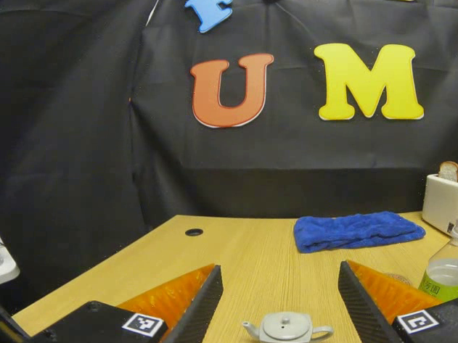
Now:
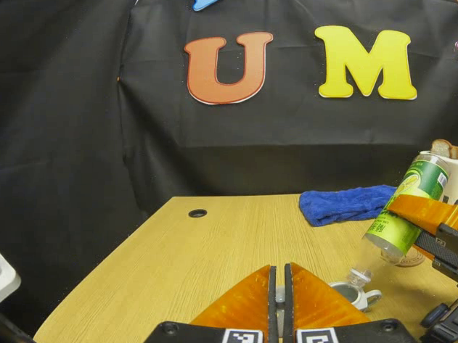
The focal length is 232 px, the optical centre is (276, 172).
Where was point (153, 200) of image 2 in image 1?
[159, 218]
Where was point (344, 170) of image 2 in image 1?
[345, 194]
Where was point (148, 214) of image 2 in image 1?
[150, 230]
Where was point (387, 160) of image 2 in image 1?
[390, 186]
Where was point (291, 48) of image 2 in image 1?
[291, 69]
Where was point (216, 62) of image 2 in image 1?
[219, 85]
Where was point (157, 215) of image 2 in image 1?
[156, 231]
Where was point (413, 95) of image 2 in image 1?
[419, 114]
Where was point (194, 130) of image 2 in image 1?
[198, 151]
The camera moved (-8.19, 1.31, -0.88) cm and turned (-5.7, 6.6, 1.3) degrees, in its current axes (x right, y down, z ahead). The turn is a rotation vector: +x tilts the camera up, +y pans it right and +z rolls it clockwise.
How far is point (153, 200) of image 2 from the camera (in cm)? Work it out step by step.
In image 1: (159, 218)
Lens distortion: too large to triangulate
Depth by eye ≈ 78.8 cm
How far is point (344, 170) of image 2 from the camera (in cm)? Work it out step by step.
In image 1: (345, 194)
Lens distortion: small
Without the rotation = (345, 194) rotated by (5.7, -6.6, -1.3) degrees = (317, 169)
Shift in x = 317 - 344 = -27 px
Pixels from centre = 317 - 276 = 41 px
Depth = (focal length × move right - pixels from centre × move ahead) / shift = (232 × (-8.19) - 41 × (-0.88)) / (-27) = (-1900.08 - (-36.08)) / (-27) = -1864 / (-27) = 69.0 cm
